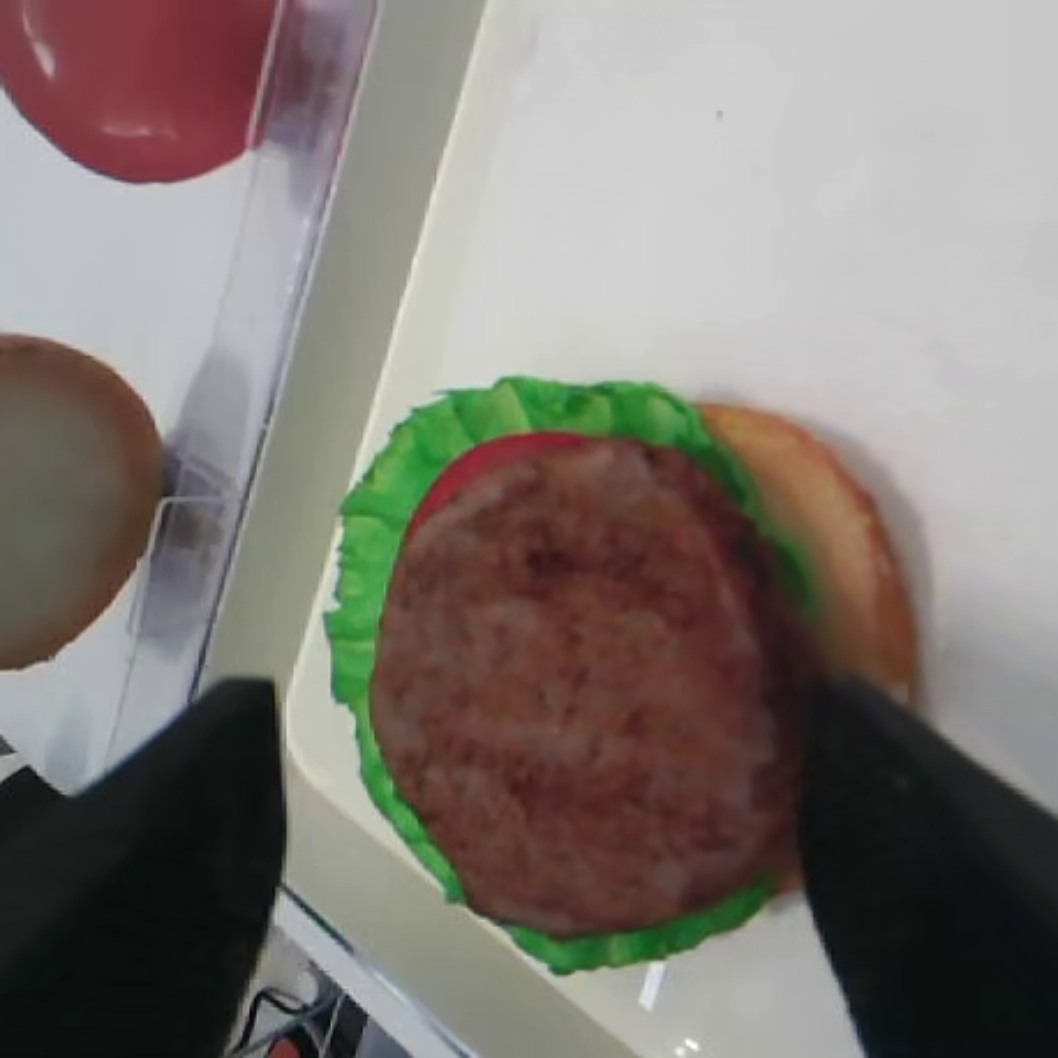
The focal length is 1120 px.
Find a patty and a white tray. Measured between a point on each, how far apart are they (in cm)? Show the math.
Patty: at (597, 664), depth ≈ 20.6 cm
White tray: at (962, 232), depth ≈ 20.2 cm
Difference in the image plane ≈ 10.1 cm
Depth difference = 20.6 − 20.2 = 0.4 cm
Straight-line distance = √(difference in the image plane² + depth difference²) = √(10.1² + 0.4²) = 10.1 cm
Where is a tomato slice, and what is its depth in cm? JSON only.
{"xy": [488, 456], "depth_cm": 22.2}
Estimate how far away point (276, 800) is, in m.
0.119
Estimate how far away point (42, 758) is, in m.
0.388
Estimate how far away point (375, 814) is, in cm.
29.8
